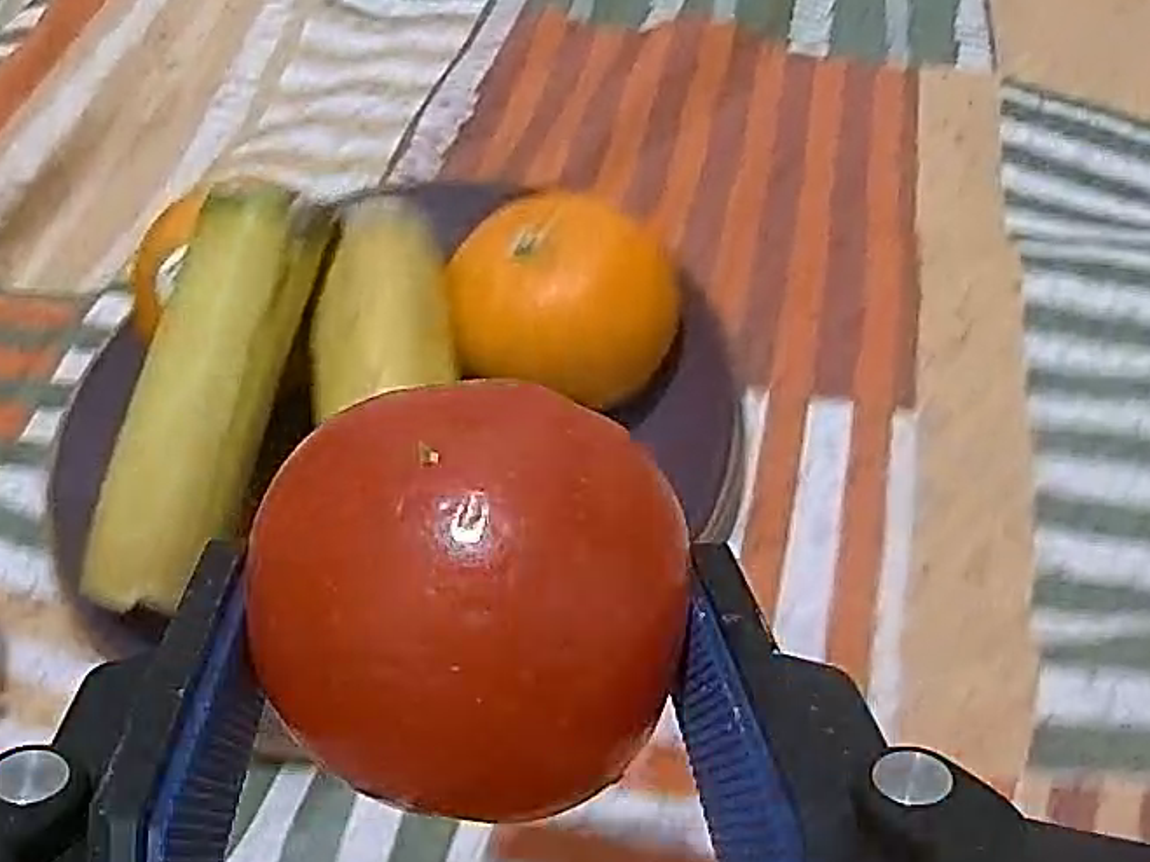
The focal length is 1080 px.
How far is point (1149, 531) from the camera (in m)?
0.240
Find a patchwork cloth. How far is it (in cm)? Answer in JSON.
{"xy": [1145, 538], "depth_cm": 23.9}
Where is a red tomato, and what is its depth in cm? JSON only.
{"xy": [466, 560], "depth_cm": 9.1}
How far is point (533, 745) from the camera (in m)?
0.090
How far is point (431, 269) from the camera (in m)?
0.272
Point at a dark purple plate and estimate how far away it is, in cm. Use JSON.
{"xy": [688, 419], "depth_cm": 27.6}
